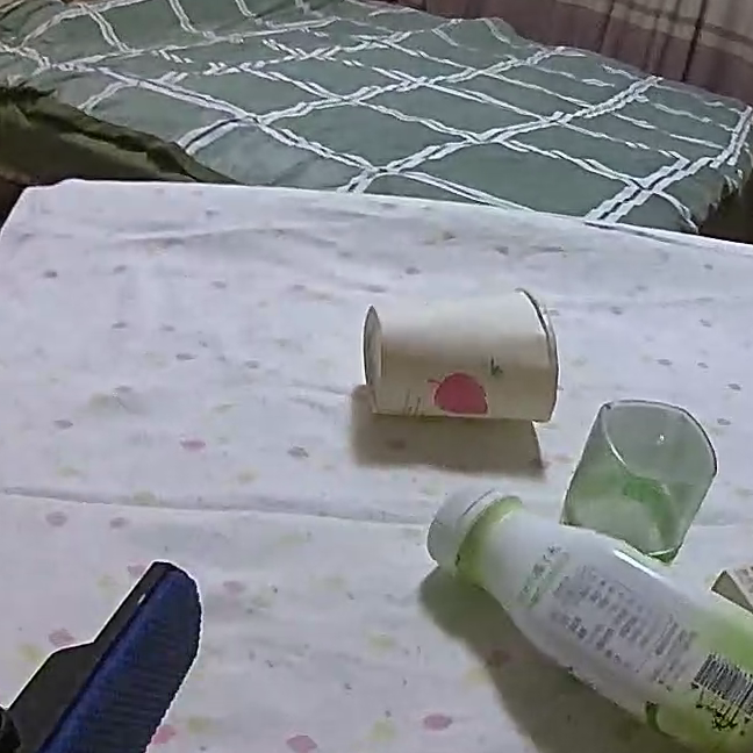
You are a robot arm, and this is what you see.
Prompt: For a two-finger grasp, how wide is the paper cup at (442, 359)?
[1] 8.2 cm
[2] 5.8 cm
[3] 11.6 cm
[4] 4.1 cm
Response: [2]

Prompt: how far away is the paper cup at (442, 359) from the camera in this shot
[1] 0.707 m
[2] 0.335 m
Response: [2]

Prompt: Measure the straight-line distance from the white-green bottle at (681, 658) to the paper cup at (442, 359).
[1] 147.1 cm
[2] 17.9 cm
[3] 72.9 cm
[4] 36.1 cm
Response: [2]

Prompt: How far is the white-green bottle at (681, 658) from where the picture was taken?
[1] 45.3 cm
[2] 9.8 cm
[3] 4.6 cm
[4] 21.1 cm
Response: [4]

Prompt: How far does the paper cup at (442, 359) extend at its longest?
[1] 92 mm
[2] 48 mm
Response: [1]

